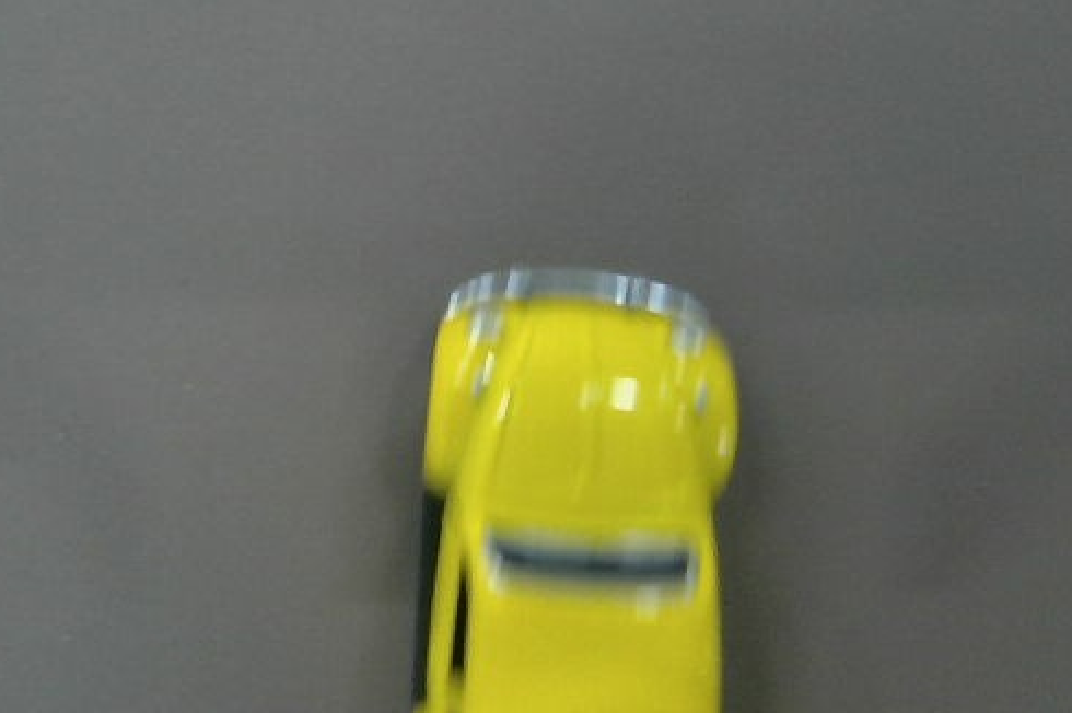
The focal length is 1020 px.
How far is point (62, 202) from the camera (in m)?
0.175
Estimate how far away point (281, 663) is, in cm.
17.1
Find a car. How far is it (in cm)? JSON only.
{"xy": [585, 392], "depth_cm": 14.0}
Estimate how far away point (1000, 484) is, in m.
0.176
